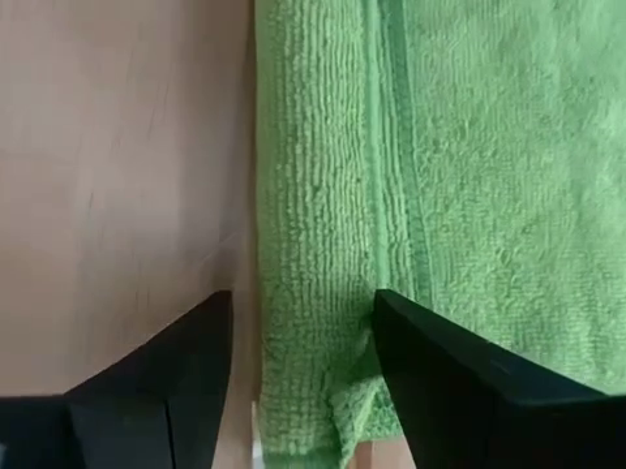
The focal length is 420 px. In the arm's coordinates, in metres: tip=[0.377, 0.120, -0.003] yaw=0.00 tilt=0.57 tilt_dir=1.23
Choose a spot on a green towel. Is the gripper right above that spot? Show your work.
Green towel: at (467, 117)
Where the gripper would land: (306, 307)
Gap right in the image ≈ 0.055 m
Gap up in the image ≈ 0.059 m
Image right, in the arm's axes = (cos(yaw), sin(yaw)) = (cos(0.00), sin(0.00)) = (1.000, 0.000)
Image up, in the arm's axes = (-sin(yaw), cos(yaw)) = (0.000, 1.000)
Move = gap right × image right + gap up × image up = 0.055 × (1.000, 0.000) + 0.059 × (0.000, 1.000) = (0.055, 0.059) m
Goal = tip + move = (0.377, 0.120) + (0.055, 0.059) = (0.432, 0.179) m
Distance to move = √(0.055² + 0.059²) = 0.081 m
Lined up (within 0.02 m)? 0.081 ≥ 0.02, so no
